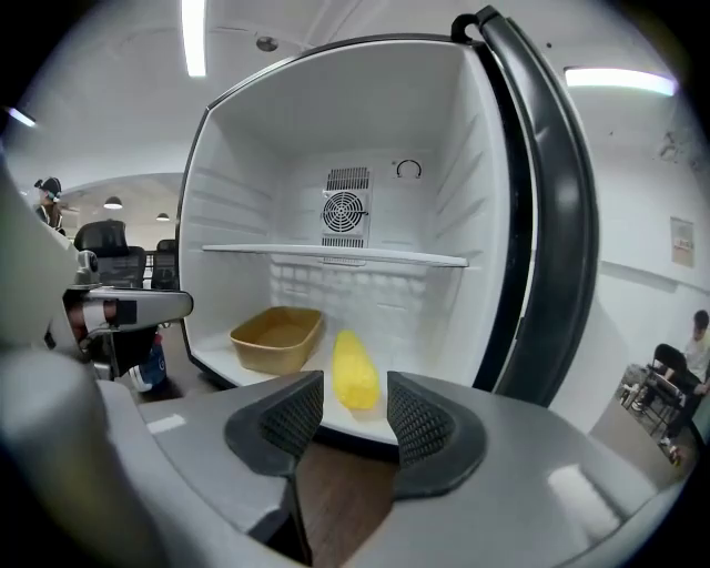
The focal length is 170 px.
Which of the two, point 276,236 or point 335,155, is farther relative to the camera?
point 276,236

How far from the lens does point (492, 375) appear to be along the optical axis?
3.73 inches

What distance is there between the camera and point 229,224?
26.0cm

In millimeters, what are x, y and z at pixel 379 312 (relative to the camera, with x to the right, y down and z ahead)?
(50, 56, 334)

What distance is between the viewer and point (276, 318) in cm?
33.4

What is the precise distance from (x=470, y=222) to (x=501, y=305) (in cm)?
7.9

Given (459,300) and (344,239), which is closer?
(459,300)

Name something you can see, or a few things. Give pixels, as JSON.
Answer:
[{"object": "corn", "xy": [357, 371]}]

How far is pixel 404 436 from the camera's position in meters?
0.079

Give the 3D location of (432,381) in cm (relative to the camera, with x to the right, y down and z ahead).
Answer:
(4.5, 5.6, 8.5)

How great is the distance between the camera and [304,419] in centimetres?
8.3

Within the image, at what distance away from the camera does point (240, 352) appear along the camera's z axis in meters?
0.194

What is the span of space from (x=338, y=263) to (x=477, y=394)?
12.48 inches

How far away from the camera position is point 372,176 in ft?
1.006

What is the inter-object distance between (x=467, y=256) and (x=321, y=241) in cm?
28.5

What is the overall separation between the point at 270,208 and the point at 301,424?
413 mm

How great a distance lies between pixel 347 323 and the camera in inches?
13.94

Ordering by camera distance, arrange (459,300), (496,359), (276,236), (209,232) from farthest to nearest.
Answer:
(276,236) > (209,232) > (459,300) > (496,359)
